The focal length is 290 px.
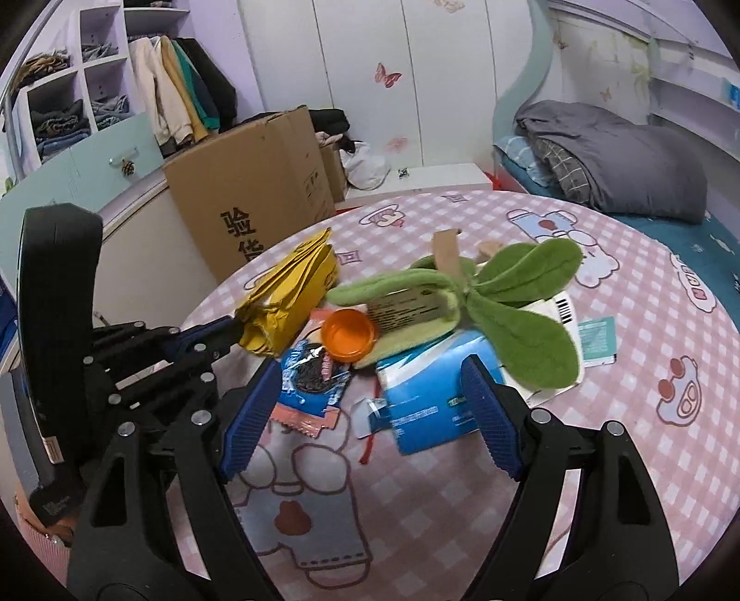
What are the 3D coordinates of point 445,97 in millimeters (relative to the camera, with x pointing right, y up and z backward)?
(341, 875, -1094)

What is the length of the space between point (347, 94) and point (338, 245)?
119.0 centimetres

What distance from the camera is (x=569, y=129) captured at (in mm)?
746

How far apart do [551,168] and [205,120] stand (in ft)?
4.102

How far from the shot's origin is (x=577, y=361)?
0.106 meters

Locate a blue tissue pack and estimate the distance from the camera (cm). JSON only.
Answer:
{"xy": [430, 393], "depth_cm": 12.5}

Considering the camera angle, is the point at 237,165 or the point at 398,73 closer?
the point at 237,165

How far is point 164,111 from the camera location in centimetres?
66.9

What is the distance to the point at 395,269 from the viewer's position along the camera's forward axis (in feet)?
0.788

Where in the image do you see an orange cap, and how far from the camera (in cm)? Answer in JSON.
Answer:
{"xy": [348, 334], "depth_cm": 15.8}

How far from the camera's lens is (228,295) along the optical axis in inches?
10.11

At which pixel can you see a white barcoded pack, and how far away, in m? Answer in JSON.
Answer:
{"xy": [562, 315], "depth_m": 0.129}

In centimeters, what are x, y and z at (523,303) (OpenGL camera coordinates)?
(7.7, -0.9, -13.0)

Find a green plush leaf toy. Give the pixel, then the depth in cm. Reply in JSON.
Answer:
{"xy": [500, 296], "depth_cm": 12.8}

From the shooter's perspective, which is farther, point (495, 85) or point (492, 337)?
point (495, 85)

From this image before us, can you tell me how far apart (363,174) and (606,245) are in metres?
1.079

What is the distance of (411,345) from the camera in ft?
0.458

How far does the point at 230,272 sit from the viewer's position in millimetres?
941

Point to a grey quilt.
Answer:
[615,157]

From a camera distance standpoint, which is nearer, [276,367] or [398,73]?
[276,367]

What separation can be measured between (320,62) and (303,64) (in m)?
0.082

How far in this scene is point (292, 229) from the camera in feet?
2.683

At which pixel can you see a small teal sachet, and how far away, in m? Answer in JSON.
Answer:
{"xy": [598, 343], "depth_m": 0.135}
